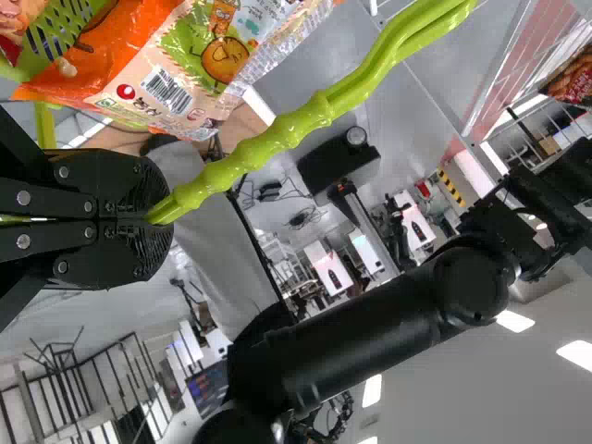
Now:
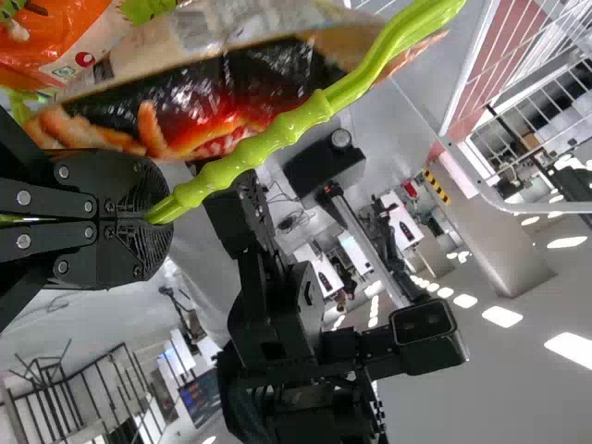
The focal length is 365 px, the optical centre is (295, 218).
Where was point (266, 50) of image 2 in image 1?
moved
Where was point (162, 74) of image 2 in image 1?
moved
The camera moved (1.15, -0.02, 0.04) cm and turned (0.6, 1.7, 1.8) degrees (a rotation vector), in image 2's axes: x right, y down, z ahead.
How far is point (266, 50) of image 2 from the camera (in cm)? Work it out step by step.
Same point in image 1: it moved, so can't triangulate
Depth: about 18.9 cm
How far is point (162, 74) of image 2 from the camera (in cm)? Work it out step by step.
Same point in image 1: it moved, so can't triangulate
Depth: about 18.0 cm
